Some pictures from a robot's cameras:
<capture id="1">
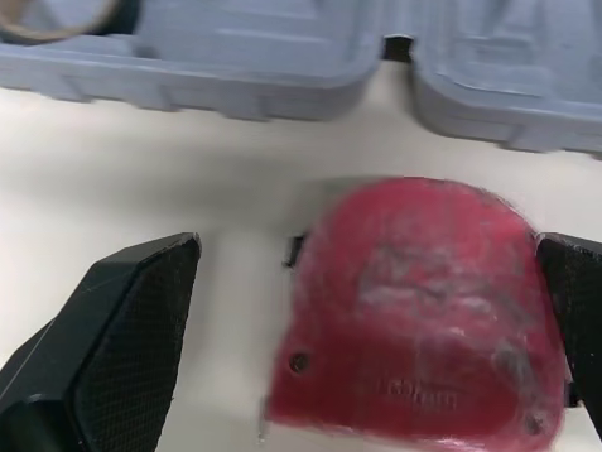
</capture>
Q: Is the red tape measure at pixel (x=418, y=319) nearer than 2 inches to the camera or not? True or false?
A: False.
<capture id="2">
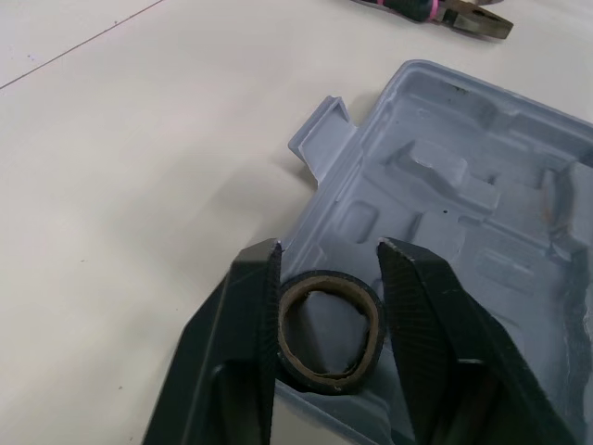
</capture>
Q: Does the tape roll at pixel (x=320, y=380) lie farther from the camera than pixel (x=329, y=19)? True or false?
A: False.
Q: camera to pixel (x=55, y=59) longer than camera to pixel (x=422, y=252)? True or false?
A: True.
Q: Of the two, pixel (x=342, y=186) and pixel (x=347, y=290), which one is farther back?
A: pixel (x=342, y=186)
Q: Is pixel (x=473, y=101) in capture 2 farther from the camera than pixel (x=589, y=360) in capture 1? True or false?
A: True.
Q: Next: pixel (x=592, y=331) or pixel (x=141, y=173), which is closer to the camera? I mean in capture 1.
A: pixel (x=592, y=331)
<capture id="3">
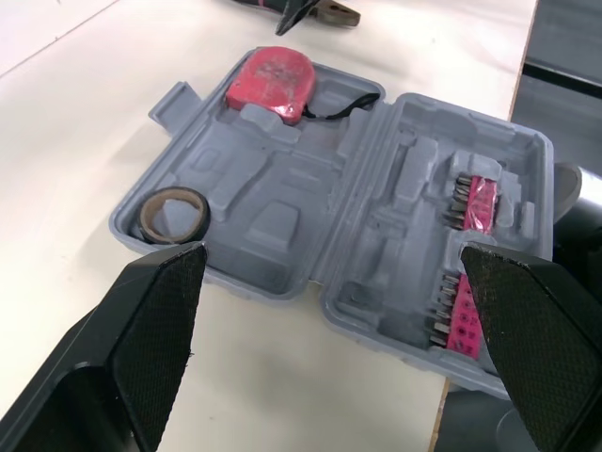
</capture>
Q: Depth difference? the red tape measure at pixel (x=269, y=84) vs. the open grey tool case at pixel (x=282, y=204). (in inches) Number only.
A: 1.8
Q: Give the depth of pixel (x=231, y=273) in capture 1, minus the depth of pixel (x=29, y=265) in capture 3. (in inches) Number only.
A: -3.8
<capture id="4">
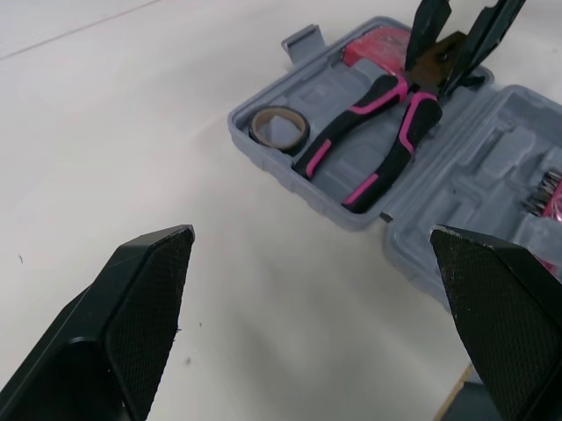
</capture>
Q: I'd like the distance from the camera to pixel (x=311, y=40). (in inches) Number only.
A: 10.9
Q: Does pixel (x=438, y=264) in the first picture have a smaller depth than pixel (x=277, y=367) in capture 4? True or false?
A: True.
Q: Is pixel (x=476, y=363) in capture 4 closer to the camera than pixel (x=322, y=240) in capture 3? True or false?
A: True.
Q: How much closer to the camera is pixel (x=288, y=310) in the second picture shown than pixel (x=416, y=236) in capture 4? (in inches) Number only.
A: 2.9
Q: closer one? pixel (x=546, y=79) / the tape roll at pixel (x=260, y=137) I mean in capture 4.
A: tape roll at pixel (x=260, y=137)
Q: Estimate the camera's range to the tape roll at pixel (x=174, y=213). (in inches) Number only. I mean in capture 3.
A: 8.9
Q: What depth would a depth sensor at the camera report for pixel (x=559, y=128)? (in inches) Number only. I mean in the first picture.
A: 4.4
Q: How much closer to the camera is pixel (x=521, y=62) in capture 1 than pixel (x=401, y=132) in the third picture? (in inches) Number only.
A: 5.8
